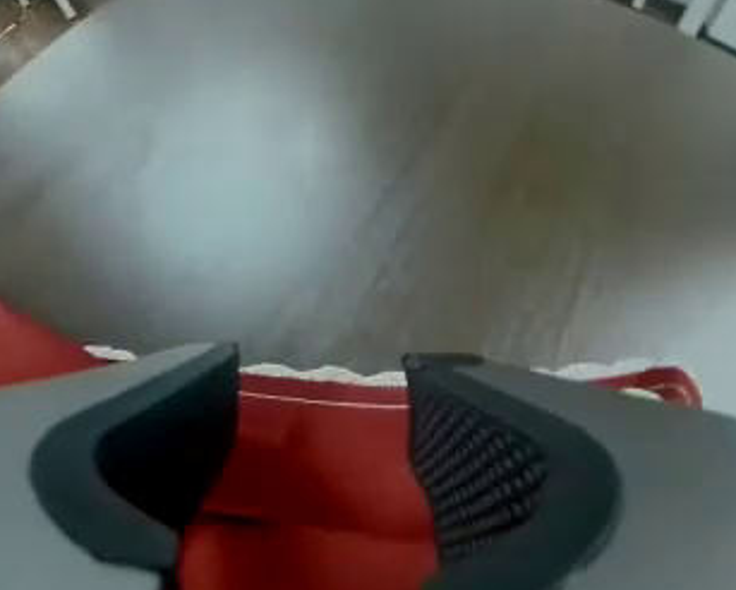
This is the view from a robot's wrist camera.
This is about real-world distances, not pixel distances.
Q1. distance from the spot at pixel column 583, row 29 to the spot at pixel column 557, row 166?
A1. Approximately 14.5 centimeters.

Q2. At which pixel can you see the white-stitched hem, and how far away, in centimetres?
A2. column 322, row 387, 15.5 centimeters

